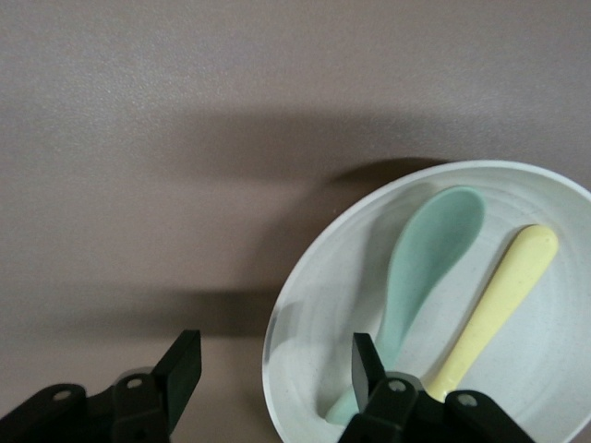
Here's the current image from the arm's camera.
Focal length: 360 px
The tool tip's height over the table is 2.9 centimeters.
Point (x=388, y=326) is 1.7 centimeters above the table.
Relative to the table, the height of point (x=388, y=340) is 1.9 centimeters.
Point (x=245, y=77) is 0.0 centimeters above the table.
